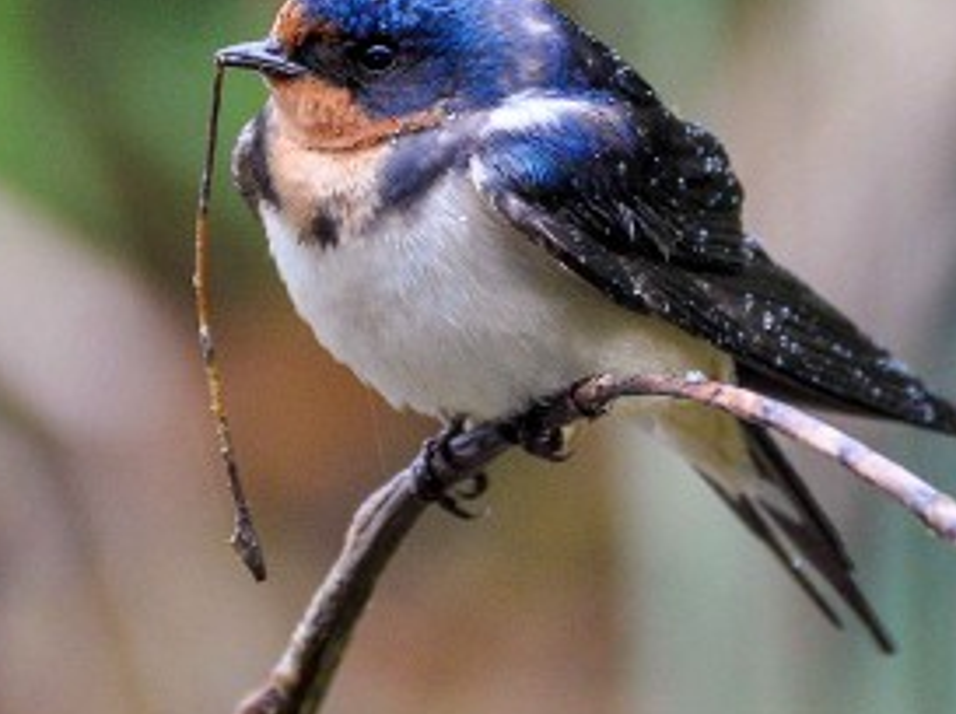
Camera-to-bird range? 63.4 centimetres
Camera-to-spot at (803,82) range? 82.0 centimetres
Camera-to-spot at (43,271) range? 92.6 centimetres
Camera-to-spot at (29,295) range? 92.6 centimetres
